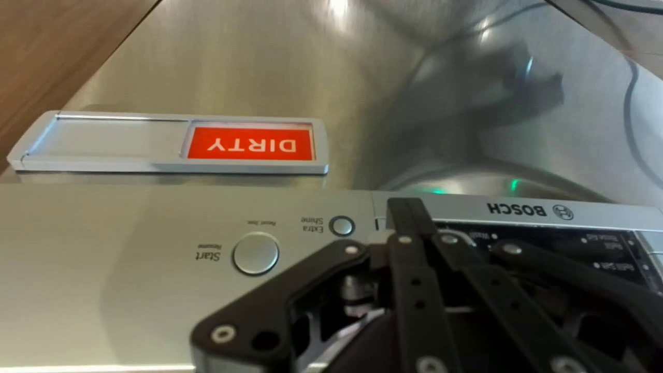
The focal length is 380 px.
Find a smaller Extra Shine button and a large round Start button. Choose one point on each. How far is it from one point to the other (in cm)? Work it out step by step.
Smaller Extra Shine button: at (342, 226), depth ≈ 19.4 cm
Large round Start button: at (256, 254), depth ≈ 17.9 cm
Offset across the image ≈ 4.2 cm
Depth offset = 19.4 - 17.9 = 1.5 cm
Total distance = √(offset across the image² + depth offset²) = √(4.2² + 1.5²) = 4.5 cm
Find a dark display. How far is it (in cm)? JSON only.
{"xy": [570, 245], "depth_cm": 20.5}
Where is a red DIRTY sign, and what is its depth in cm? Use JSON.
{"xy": [251, 143], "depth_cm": 24.3}
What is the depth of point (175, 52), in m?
0.346
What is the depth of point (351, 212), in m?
0.201
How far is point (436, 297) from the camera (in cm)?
9.2
